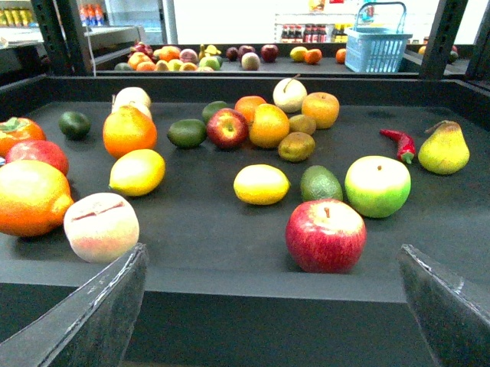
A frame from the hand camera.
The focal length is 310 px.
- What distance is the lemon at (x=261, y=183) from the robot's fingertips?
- around 33.9 cm
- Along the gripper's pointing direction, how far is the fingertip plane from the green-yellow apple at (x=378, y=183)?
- around 27.1 cm
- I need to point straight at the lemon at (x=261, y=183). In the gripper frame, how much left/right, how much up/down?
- 1.4 cm to the right, 14.5 cm down
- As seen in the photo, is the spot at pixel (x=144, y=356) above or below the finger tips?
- below
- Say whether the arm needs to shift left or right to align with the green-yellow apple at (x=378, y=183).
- right
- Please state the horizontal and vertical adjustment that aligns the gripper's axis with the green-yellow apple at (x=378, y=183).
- 16.5 cm to the right, 12.4 cm down
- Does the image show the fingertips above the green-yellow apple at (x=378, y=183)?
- no
